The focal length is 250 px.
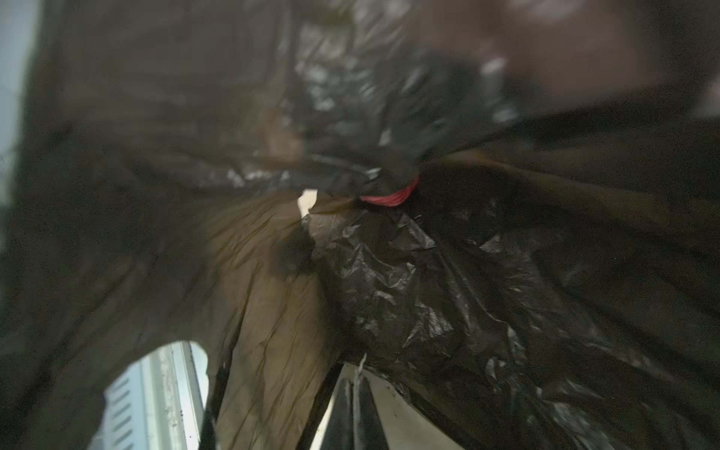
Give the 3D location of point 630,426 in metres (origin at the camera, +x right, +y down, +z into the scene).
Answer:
(0.162, 0.103, 0.147)

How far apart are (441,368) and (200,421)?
0.649 feet

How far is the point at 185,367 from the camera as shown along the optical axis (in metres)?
0.229

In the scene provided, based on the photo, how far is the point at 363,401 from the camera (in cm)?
7.8

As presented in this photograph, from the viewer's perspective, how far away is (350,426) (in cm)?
7.0

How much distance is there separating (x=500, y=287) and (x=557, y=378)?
0.061 meters

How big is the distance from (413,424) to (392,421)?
1.5 centimetres

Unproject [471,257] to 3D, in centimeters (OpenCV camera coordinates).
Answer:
(9.3, 1.5, 20.3)

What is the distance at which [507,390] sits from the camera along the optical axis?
16.8 cm

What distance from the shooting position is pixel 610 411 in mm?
151

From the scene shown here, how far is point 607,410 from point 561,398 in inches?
0.91

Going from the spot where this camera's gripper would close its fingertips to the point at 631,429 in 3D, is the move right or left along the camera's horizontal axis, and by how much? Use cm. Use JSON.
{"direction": "right", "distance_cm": 16.1}

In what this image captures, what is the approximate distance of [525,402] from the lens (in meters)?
0.163

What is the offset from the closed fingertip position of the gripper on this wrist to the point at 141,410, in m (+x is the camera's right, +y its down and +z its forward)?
(-0.189, 0.090, 0.125)

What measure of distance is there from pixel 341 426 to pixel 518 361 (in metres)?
0.157

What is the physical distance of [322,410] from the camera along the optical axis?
19.3cm

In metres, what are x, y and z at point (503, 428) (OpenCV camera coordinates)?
(0.095, 0.114, 0.162)

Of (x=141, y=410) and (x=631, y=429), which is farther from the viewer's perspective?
(x=141, y=410)

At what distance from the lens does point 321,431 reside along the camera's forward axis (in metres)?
0.186

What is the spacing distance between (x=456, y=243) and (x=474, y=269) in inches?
0.93

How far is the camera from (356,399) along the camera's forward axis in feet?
0.260
